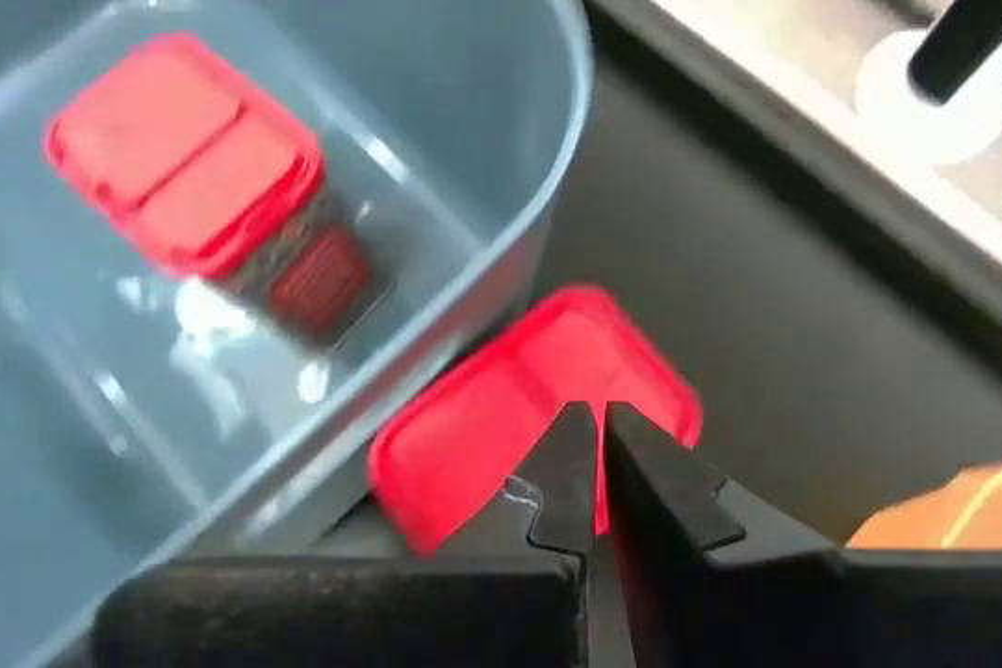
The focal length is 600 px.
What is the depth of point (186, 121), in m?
0.152
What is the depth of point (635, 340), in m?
0.135
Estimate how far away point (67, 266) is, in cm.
23.3
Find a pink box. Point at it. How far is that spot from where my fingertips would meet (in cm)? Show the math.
Where the fingertips would meet: at (611, 430), depth ≈ 10.9 cm
Pink box: at (516, 418), depth ≈ 12.8 cm
Forward = object depth - fingertip depth = 12.8 - 10.9 = 1.9 cm
Right of the fingertips ≈ -1.8 cm
Down from the fingertips ≈ 0.1 cm
Distance = √(forward² + right² + down²) = √(1.9² + (-1.8)² + 0.1²) = 2.6 cm
